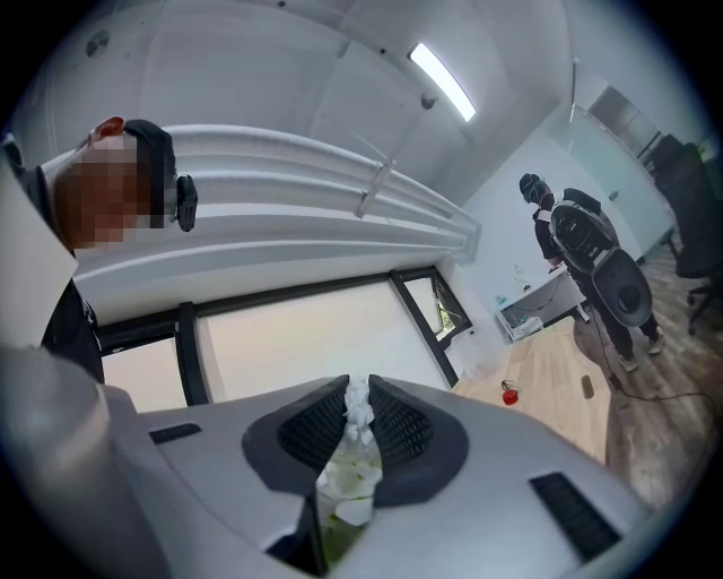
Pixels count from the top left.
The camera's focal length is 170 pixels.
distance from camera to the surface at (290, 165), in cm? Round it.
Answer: Its depth is about 63 cm.
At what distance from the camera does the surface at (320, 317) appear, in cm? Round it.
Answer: The depth is 103 cm.
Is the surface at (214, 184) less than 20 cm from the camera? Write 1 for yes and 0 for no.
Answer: 0
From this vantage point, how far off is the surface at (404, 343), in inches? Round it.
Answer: Depth: 48 in.
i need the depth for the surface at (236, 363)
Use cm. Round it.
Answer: It's roughly 70 cm from the lens.
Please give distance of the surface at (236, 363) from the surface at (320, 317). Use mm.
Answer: About 533 mm, straight-line.
